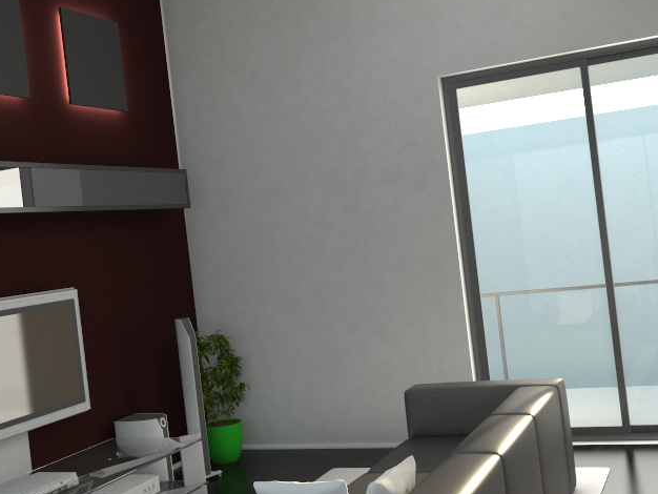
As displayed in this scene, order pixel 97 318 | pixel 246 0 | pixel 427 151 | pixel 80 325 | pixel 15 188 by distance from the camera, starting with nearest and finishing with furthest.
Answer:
pixel 15 188 < pixel 80 325 < pixel 97 318 < pixel 427 151 < pixel 246 0

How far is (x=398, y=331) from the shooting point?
7.03 meters

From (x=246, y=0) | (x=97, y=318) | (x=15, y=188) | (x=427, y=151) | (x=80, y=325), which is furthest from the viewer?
(x=246, y=0)

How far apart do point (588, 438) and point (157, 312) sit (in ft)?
10.8

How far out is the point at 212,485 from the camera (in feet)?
21.3

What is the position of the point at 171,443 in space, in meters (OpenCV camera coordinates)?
(-1.01, 1.26, 5.98)

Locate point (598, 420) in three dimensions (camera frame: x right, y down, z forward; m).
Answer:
(1.88, 1.21, 6.62)

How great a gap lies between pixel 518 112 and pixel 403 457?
2811 mm

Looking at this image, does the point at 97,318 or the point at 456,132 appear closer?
the point at 97,318

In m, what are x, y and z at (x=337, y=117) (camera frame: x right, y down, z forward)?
(0.07, -0.99, 7.12)

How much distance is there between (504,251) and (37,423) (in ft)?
11.3

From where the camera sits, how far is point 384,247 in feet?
23.1

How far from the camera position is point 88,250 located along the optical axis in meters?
6.43

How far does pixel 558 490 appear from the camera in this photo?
4926 mm

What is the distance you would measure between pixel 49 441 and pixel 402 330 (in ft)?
8.74

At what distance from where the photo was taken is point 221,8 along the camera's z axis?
7.45 m

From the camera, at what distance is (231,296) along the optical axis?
7.55 meters

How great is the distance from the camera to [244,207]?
24.5 ft

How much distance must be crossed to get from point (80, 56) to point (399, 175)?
2464mm

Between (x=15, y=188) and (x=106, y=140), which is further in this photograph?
(x=106, y=140)

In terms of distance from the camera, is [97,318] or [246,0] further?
[246,0]

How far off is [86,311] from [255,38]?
257 cm

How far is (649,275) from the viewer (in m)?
6.47
